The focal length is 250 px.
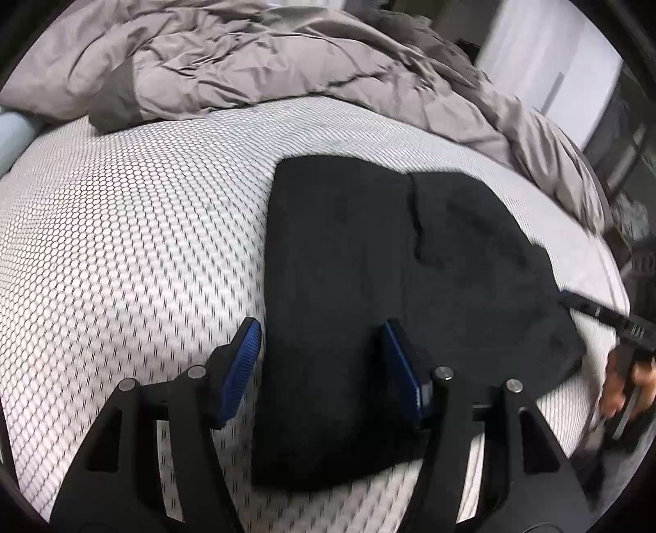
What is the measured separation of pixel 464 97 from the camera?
1.627 feet

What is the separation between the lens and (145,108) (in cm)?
31.1

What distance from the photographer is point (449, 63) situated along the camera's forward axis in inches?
18.48

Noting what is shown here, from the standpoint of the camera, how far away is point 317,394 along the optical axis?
0.127 metres

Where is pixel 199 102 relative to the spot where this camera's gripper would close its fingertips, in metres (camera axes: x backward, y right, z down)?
(-0.235, -0.220, -0.329)

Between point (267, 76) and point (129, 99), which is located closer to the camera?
point (129, 99)

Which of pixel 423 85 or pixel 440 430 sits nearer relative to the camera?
pixel 440 430

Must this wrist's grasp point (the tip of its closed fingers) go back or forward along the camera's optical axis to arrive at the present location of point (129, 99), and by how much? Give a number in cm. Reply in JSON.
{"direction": "forward", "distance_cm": 16.4}

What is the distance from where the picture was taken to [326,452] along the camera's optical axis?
10.9 cm

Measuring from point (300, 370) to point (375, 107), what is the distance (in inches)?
22.77

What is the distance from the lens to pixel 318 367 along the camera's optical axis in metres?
0.135

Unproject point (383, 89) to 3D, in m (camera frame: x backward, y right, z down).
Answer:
(-0.501, 0.157, -0.419)

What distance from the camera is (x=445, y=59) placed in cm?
46.8

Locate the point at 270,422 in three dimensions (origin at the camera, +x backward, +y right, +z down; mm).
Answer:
(-118, -27, 88)

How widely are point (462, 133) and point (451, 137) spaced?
0.035 metres

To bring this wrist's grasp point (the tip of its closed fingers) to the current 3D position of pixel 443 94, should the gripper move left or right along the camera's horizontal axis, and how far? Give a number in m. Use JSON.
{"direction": "right", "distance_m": 0.314}

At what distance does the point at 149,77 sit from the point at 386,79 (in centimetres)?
53.9

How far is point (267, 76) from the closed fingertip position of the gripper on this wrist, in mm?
515

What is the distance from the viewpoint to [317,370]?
13.4 centimetres

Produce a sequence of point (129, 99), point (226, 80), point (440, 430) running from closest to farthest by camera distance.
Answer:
point (440, 430) < point (129, 99) < point (226, 80)

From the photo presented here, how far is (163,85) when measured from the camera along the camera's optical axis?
0.323 meters

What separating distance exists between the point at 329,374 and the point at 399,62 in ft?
2.360

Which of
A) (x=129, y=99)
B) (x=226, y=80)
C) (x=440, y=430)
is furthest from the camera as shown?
(x=226, y=80)

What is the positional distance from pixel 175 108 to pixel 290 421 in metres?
0.489

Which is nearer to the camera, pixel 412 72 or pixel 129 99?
pixel 129 99

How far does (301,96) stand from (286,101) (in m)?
0.053

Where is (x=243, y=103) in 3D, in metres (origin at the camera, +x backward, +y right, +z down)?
(-0.409, -0.146, -0.305)
